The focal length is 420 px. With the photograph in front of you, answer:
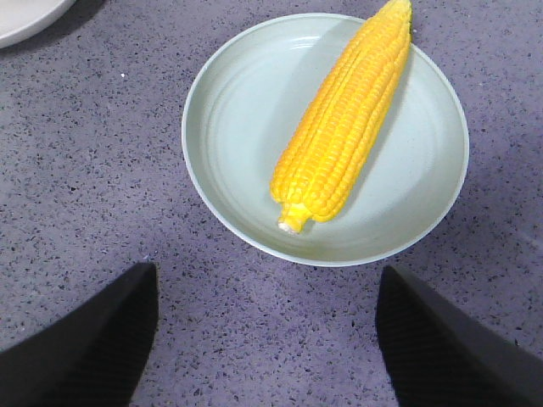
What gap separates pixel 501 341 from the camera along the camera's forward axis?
3.22 inches

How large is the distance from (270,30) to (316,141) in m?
0.117

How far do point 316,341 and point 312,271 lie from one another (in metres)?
0.042

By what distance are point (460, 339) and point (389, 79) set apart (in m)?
0.216

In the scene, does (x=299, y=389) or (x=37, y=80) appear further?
(x=37, y=80)

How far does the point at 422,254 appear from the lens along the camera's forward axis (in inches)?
10.87

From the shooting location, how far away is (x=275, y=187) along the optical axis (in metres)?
0.253

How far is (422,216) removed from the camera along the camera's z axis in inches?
10.42

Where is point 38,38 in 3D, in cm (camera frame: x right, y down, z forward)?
(-18.6, -12.1, 33.8)

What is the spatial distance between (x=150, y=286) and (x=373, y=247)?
17.1 cm

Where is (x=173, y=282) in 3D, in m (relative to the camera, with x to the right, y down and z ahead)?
(-0.062, 0.059, 0.267)

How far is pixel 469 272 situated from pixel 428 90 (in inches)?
5.14

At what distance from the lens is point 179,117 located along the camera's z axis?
1.028ft

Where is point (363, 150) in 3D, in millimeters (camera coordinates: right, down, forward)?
(56, -24, 255)

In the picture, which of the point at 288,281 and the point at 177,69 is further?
the point at 177,69

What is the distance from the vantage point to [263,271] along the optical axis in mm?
269

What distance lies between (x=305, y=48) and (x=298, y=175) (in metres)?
0.131

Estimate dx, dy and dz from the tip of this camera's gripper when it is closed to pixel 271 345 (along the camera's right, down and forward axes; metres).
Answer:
(0.000, 0.064, 0.132)

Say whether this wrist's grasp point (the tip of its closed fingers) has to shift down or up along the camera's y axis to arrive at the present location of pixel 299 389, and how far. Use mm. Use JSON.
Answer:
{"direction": "down", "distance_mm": 85}

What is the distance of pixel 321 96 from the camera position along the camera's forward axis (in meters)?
0.270

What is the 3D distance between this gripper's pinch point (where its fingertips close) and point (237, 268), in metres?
0.153

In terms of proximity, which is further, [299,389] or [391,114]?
[391,114]

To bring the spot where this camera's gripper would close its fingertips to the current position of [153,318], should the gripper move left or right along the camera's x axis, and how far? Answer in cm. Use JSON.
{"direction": "left", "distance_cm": 3.2}

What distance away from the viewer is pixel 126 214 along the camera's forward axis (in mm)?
284

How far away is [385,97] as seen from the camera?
26.7 cm
